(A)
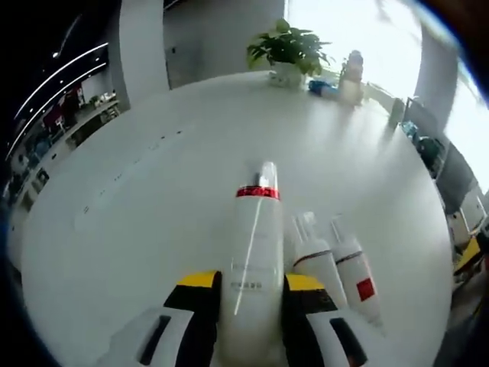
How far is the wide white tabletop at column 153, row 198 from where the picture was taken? around 17.3 centimetres
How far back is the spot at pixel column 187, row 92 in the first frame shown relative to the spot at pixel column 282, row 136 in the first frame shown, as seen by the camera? around 27.0 centimetres
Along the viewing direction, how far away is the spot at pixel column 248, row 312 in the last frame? around 7.3 centimetres
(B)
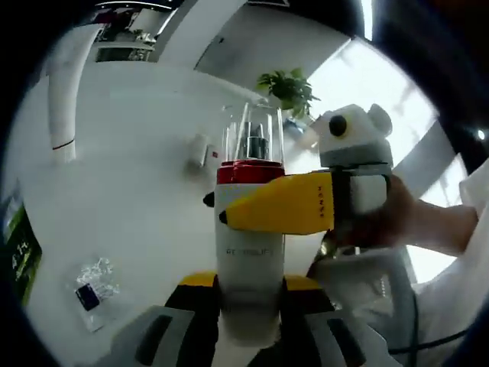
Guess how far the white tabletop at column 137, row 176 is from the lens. around 17.8 centimetres
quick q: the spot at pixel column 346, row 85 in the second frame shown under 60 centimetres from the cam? no
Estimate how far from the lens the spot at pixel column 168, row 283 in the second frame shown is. around 13.1 centimetres
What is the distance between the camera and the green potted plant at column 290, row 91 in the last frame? around 75.9 centimetres
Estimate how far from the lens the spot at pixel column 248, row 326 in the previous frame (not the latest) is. around 6.8 centimetres
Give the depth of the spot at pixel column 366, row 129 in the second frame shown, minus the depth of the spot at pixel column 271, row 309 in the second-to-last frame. 2.6 centimetres
